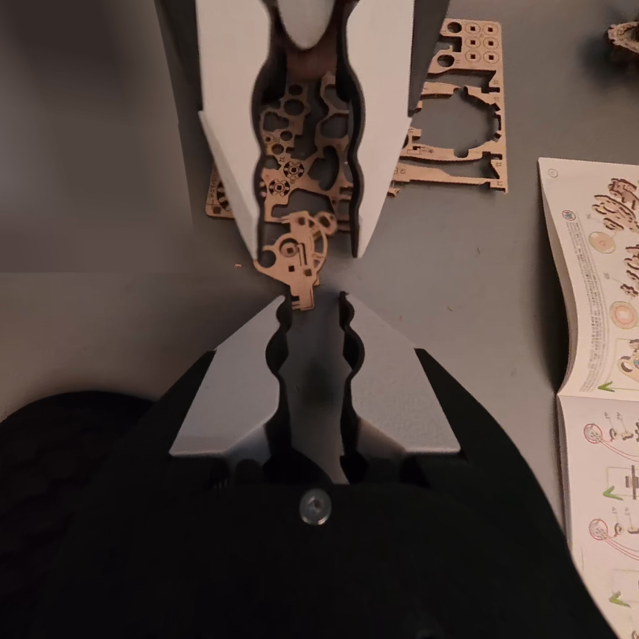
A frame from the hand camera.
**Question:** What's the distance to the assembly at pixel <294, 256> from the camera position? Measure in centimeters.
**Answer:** 14.9 cm or so.

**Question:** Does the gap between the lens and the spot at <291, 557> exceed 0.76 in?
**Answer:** yes

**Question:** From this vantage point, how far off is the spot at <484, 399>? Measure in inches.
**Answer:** Looks like 5.9 in.

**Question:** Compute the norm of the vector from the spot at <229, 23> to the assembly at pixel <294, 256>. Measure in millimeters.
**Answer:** ~90 mm

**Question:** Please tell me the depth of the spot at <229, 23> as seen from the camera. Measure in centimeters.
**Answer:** I'd estimate 9.4 cm.

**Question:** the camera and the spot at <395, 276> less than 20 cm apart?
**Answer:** yes

